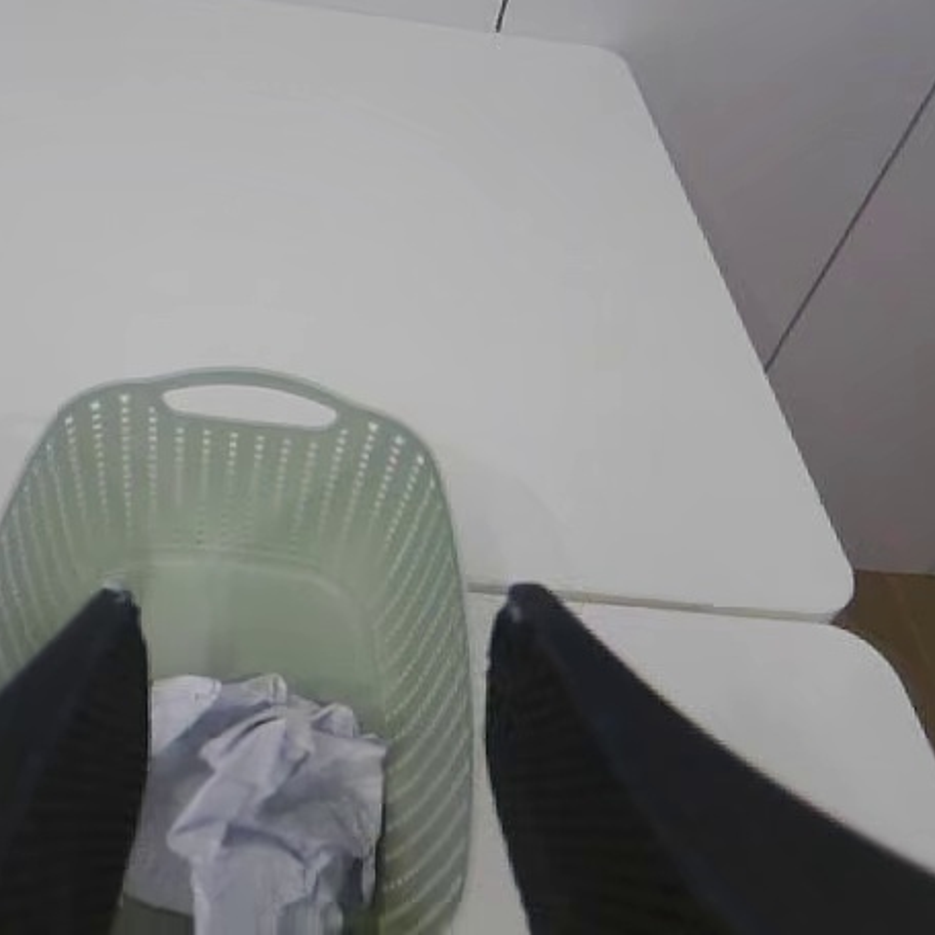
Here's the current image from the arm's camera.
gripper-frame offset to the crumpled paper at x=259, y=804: 1.4 centimetres to the left, 15.5 centimetres down, 12.0 centimetres forward.
